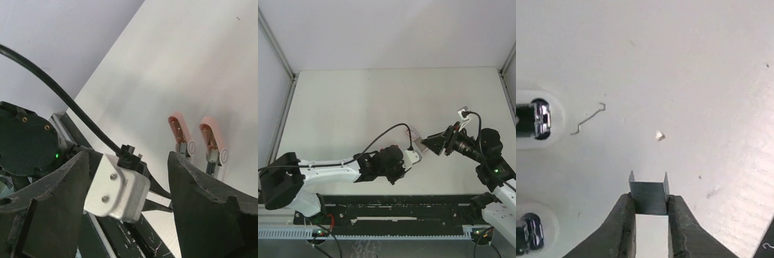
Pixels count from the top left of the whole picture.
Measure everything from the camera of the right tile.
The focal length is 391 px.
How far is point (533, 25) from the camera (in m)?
0.180
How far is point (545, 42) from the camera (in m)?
0.181
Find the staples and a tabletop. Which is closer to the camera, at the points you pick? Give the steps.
Staples: at (649, 194), depth ≈ 13.2 cm
Tabletop: at (677, 20), depth ≈ 18.2 cm
Compare the depths: 13.2 < 18.2
Answer: staples
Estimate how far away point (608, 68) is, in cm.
18.4
